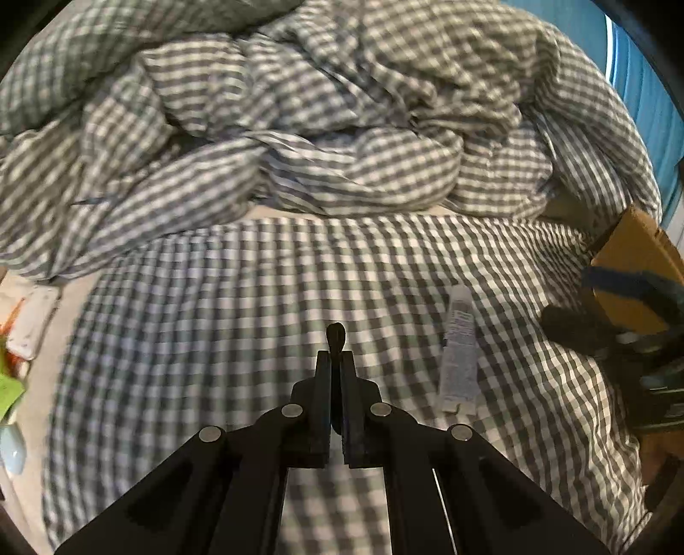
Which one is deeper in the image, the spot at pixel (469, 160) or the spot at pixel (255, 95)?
spot at pixel (469, 160)

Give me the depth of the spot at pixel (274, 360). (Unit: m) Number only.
0.183

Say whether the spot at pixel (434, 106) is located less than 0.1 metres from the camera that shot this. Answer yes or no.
no

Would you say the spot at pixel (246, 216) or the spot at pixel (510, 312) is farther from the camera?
spot at pixel (246, 216)

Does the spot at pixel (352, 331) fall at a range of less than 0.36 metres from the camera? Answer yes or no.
yes

